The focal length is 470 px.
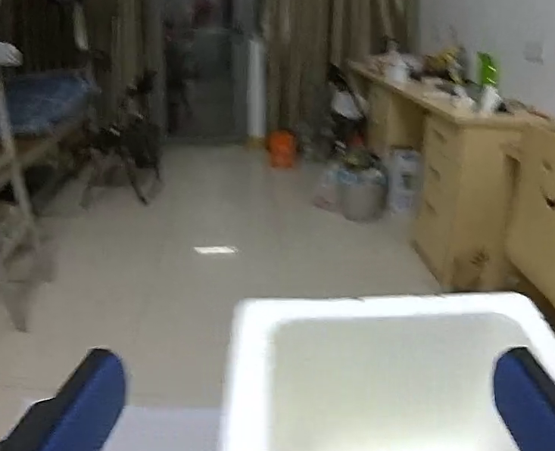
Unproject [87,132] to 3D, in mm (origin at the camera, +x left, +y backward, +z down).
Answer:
(1412, -3208, -682)

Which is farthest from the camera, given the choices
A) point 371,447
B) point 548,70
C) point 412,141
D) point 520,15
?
point 412,141

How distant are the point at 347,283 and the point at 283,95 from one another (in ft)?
6.583

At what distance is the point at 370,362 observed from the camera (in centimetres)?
26.4

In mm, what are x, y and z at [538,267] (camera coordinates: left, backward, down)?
(-705, -1121, 117)

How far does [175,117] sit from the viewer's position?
374.3 cm

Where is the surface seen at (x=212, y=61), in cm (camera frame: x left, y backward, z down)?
(53.4, -356.8, -131.0)

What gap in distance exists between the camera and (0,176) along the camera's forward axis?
1723 millimetres

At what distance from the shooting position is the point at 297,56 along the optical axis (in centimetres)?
339.4

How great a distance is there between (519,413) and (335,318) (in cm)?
16.5

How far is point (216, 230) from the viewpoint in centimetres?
240.7

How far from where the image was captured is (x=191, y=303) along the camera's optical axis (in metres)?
1.823

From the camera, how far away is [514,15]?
1997 millimetres

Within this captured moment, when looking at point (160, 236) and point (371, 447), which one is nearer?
point (371, 447)

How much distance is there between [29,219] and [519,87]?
237.8 centimetres

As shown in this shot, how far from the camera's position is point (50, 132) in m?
2.563

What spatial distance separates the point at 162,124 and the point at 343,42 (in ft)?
5.271

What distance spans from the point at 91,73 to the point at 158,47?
57.4cm

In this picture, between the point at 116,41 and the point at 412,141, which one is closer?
the point at 412,141

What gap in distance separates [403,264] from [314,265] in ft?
1.356

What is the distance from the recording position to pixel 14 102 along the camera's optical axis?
2.716m

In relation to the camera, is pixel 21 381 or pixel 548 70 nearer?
pixel 21 381

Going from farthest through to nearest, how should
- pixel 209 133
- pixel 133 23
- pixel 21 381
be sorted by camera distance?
pixel 209 133 → pixel 133 23 → pixel 21 381
